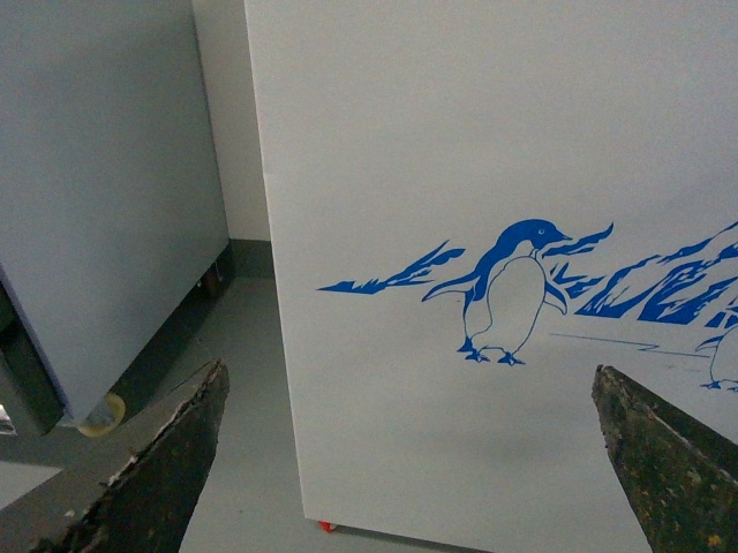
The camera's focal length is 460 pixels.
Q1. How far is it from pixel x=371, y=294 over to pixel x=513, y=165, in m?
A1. 0.140 metres

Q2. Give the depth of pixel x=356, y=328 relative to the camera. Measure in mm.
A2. 379 millimetres

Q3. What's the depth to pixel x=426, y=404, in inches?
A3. 16.0 inches

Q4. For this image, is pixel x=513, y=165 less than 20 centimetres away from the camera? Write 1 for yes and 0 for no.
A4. 0

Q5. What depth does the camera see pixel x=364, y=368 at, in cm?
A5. 39.9 centimetres

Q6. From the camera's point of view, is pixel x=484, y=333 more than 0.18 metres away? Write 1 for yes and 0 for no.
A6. 1

